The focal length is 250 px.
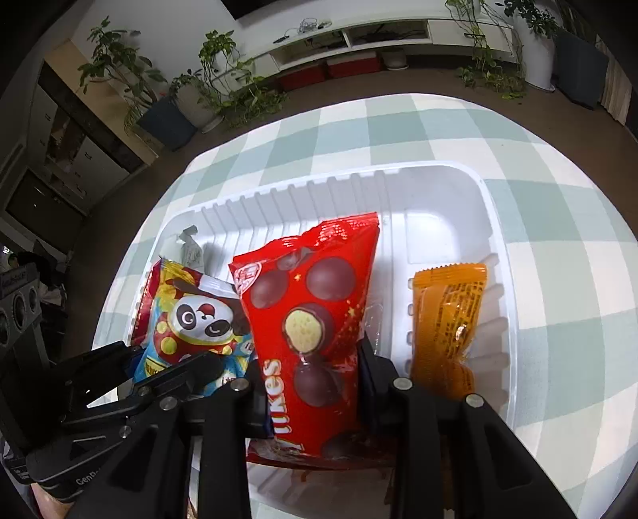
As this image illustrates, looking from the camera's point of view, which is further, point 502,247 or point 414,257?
point 414,257

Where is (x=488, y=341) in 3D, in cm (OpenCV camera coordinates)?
(7.4, 2.8, 8.7)

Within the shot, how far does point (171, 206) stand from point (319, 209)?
0.24m

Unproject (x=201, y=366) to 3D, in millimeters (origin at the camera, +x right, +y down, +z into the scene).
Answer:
(-66, 50, 118)

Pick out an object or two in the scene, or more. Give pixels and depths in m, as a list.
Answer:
- blue bag [191, 319]: 0.122 m
- red chocolate-ball bag [314, 315]: 0.082 m
- orange packet [446, 319]: 0.096 m
- tray [490, 208]: 0.101 m

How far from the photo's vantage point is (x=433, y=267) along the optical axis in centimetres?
13.1

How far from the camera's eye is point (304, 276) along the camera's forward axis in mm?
89

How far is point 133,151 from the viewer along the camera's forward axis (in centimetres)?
185.6

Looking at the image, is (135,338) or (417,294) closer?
(417,294)

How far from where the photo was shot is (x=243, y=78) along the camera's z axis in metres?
1.21

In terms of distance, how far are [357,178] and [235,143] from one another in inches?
9.22

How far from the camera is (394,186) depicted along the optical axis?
0.14 metres

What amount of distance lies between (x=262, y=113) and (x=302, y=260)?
1.72m

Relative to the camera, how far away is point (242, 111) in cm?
145.5

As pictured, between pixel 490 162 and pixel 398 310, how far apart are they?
0.14 m

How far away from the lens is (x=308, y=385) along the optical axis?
7.5 cm

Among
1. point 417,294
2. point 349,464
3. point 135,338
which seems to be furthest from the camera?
point 135,338

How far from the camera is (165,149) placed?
2055 mm
